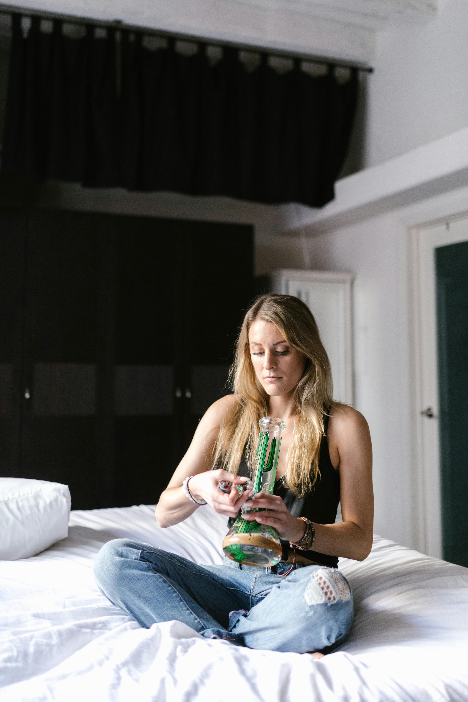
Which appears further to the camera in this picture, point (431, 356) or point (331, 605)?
point (431, 356)

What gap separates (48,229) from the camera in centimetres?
325

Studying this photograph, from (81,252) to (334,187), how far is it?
1514 millimetres

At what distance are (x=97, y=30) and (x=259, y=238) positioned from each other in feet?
5.33

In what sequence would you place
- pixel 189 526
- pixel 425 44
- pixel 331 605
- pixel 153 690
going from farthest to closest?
pixel 425 44 > pixel 189 526 > pixel 331 605 > pixel 153 690

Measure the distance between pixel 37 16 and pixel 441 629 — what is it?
10.7 feet

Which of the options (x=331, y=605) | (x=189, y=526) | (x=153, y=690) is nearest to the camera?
(x=153, y=690)

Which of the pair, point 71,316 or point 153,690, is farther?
point 71,316

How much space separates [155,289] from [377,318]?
52.4 inches

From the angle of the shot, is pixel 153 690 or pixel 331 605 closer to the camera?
pixel 153 690

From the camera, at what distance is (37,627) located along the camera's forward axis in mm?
1184

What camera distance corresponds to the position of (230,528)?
1.35 metres

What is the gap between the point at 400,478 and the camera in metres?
3.37

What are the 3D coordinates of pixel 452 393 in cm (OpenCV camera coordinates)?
(114, 22, 314)

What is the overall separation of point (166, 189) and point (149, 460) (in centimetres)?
150

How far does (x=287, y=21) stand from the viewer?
10.3ft

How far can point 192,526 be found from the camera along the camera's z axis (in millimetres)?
2016

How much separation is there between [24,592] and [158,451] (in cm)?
196

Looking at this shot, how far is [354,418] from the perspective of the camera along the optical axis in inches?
58.1

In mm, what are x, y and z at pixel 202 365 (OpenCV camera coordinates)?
(-185, 83, 3490)

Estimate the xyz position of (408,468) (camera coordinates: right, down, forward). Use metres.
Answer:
(0.96, 0.65, 3.32)

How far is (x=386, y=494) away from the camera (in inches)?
137

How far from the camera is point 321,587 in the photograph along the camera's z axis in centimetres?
116
